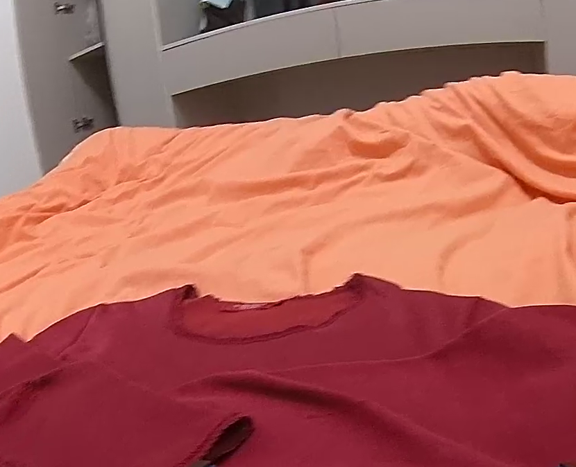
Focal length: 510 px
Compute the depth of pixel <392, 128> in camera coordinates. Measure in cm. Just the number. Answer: 79.5
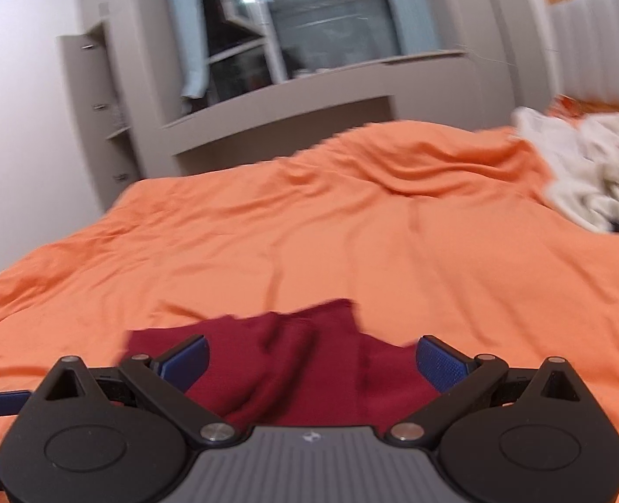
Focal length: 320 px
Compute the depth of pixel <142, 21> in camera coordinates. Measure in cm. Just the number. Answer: 153.4
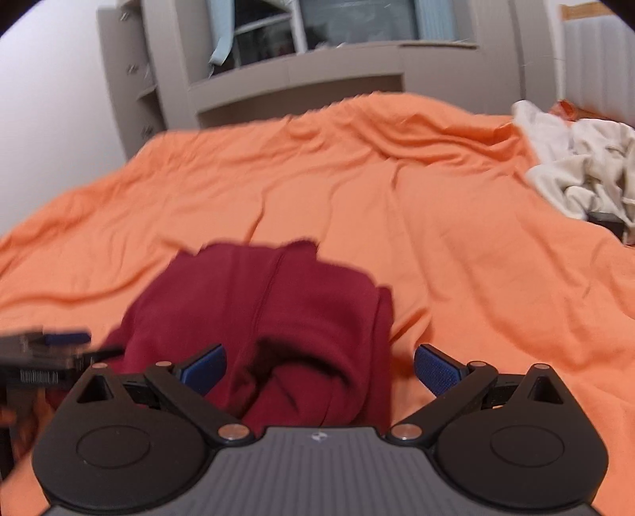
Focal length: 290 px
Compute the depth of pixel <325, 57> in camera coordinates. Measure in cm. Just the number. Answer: 133.0
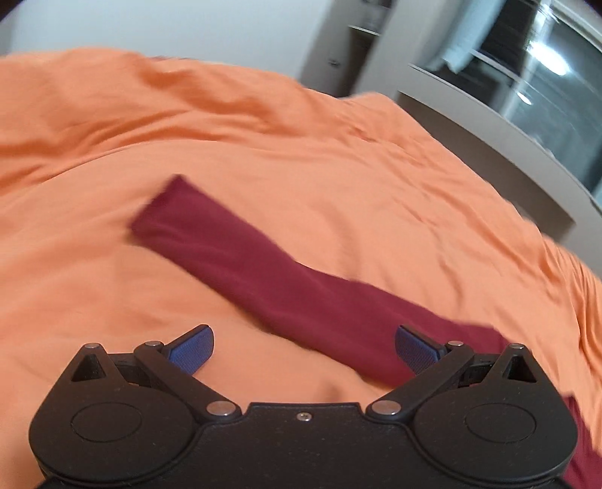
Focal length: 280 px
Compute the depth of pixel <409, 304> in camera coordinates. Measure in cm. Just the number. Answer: 33.2
